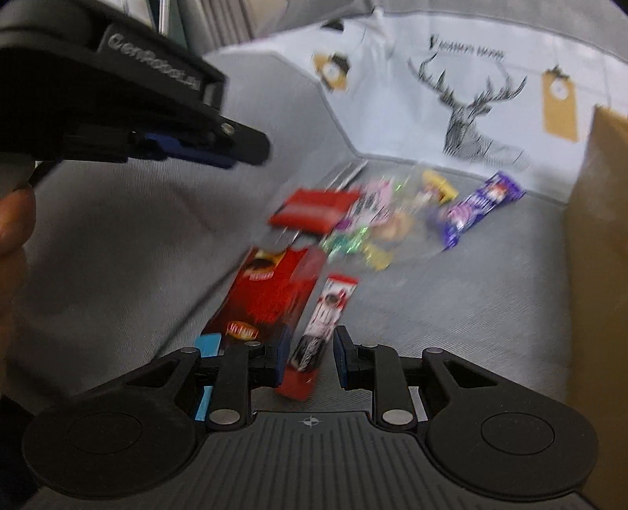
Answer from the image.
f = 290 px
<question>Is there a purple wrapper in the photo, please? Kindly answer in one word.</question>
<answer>Yes</answer>
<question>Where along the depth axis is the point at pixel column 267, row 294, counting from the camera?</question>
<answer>23.4 centimetres</answer>
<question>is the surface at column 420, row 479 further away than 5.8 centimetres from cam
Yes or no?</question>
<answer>no</answer>
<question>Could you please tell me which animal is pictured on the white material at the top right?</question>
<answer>A deer with antlers</answer>
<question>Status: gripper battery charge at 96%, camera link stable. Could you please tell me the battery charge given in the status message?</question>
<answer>96%</answer>
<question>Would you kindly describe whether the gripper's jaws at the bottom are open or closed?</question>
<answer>The gripper's jaws are open, with a gap between them.</answer>
